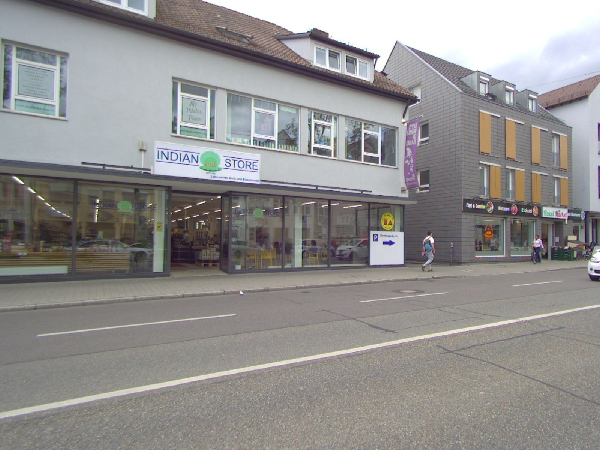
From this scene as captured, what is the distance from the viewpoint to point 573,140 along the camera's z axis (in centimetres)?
2722

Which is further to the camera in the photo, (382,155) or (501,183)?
(501,183)

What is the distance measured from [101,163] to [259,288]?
19.0 feet

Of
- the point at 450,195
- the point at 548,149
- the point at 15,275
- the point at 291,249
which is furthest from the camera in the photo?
the point at 548,149

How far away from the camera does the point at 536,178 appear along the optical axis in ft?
75.6

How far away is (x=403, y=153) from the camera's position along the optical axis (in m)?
17.3

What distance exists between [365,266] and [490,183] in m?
10.1

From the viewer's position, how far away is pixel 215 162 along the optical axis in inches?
490

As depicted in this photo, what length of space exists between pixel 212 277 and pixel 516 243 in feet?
67.6

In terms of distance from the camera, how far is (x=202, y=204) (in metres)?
22.2

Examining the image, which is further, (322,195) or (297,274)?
(322,195)

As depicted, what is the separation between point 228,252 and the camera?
13.8m

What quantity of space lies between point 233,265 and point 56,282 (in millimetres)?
5581

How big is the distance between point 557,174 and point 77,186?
27576mm

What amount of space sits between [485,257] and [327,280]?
13238 millimetres

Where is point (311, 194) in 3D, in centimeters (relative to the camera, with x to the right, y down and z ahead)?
(48, -123, 1559)

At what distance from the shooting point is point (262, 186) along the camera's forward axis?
13.5 meters

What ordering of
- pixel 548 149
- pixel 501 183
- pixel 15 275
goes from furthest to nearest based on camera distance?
pixel 548 149 → pixel 501 183 → pixel 15 275

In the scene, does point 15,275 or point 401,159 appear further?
point 401,159

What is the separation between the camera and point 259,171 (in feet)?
46.8

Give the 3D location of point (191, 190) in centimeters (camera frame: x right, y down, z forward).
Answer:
(-407, -124, 1407)

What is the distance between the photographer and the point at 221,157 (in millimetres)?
12532

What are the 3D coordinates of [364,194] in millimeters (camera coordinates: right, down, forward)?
(2679, -1242, 15313)
